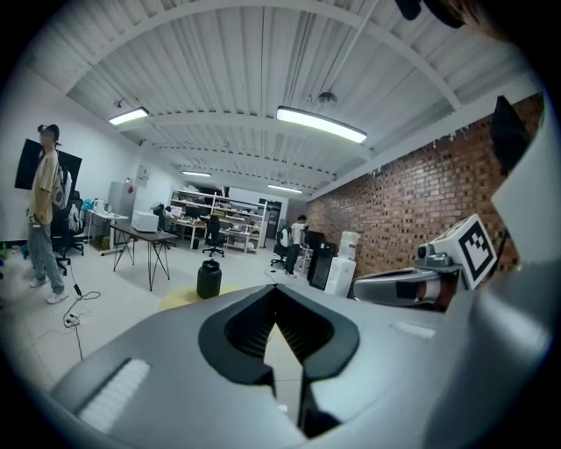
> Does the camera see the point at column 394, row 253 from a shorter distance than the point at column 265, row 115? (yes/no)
yes
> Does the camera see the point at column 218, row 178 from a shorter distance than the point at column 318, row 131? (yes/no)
no
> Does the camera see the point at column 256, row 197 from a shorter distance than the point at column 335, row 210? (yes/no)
no
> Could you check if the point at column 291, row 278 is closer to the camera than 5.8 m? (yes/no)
yes
